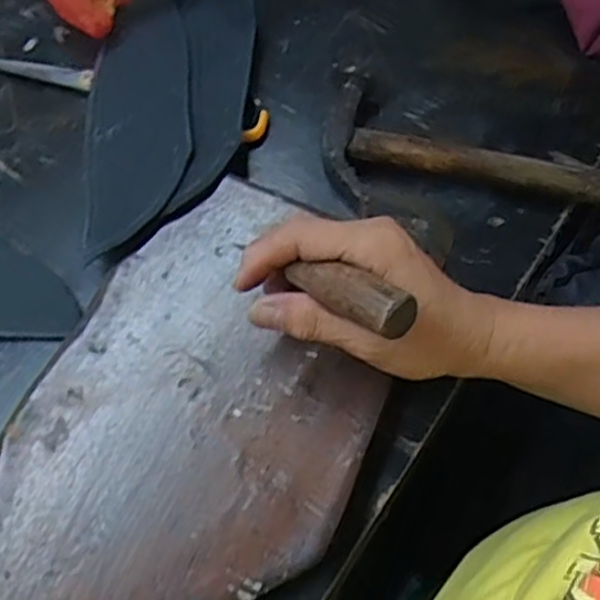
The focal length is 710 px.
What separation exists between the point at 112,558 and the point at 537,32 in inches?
16.85

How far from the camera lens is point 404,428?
15.37 inches

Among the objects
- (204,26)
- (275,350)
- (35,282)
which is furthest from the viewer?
(204,26)

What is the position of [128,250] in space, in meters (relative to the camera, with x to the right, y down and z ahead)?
(-0.099, -0.029, 0.425)

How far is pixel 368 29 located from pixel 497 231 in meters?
0.189

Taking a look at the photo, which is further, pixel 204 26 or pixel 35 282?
pixel 204 26

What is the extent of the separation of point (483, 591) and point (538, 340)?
145 mm

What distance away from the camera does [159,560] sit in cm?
35.3

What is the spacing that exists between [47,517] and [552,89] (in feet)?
1.351

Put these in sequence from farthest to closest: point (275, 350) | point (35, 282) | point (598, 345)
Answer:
point (35, 282) > point (275, 350) > point (598, 345)

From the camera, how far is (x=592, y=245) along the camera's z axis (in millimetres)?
832

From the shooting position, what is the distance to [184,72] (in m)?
0.476

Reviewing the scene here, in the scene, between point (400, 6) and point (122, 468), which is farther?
point (400, 6)

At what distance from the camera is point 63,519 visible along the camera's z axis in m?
0.364

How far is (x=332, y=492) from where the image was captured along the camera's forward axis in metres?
0.360

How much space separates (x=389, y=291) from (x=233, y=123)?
202mm

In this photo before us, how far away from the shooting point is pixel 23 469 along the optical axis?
374 millimetres

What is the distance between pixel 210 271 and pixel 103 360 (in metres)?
0.076

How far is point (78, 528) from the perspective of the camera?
36.2 centimetres

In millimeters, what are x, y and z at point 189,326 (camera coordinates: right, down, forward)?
(-60, 14, 403)

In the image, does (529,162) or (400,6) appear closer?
(529,162)

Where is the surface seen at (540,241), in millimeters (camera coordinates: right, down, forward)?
(152, -37, 429)

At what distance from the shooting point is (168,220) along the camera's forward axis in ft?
1.401
